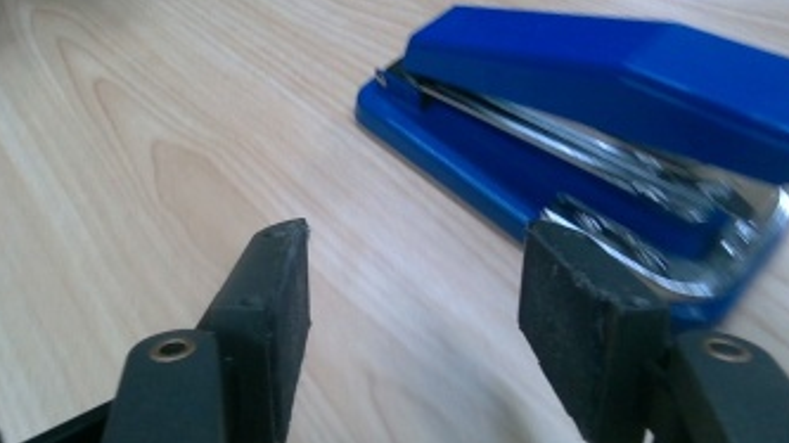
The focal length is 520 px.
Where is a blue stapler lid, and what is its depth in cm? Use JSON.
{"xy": [693, 95], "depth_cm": 10.6}
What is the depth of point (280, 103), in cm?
20.6
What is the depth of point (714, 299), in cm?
12.7
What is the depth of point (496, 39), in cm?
14.3
